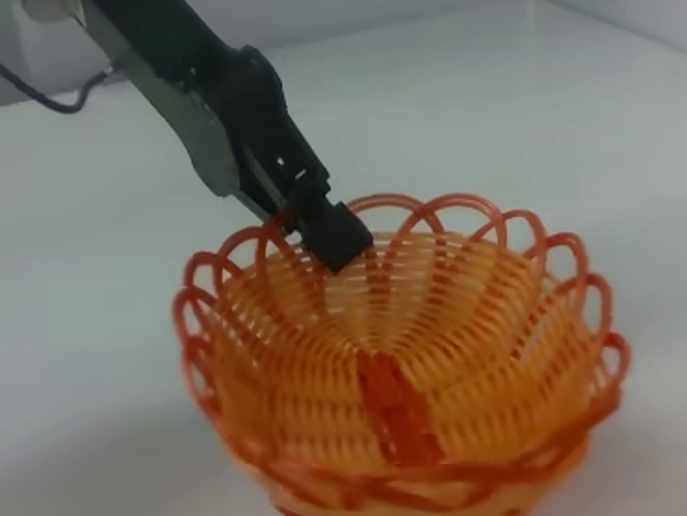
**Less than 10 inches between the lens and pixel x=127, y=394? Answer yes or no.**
no

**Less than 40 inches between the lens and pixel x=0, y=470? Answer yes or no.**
yes

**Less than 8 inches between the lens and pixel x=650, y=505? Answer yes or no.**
no

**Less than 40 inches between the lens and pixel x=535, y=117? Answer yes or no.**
yes

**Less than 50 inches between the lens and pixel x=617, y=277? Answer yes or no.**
yes

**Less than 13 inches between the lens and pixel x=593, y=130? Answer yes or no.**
no

